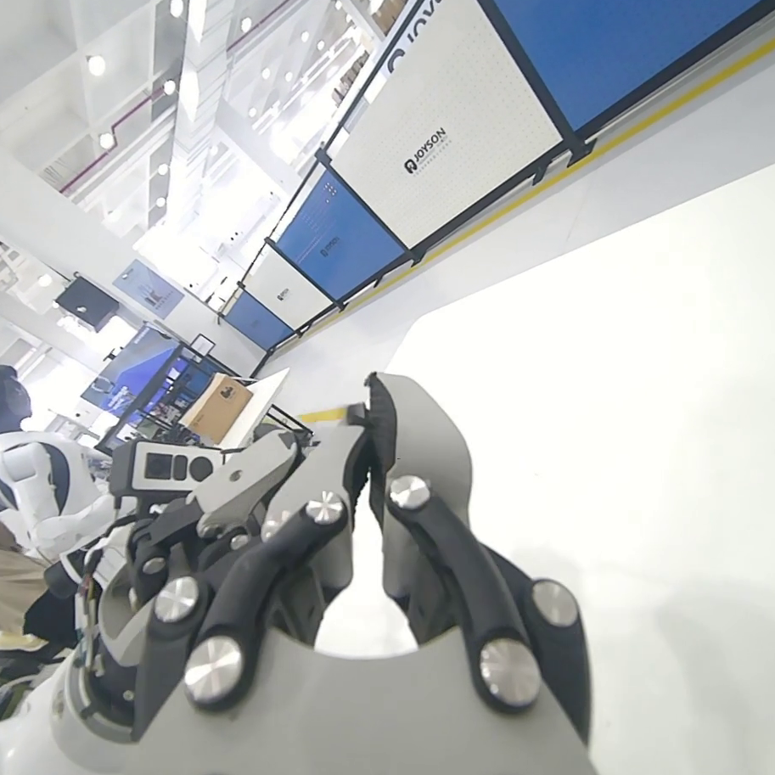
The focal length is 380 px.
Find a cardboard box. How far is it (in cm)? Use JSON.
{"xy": [224, 399], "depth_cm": 178.2}
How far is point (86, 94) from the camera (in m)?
3.646
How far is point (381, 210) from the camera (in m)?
2.840
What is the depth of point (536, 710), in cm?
5.5
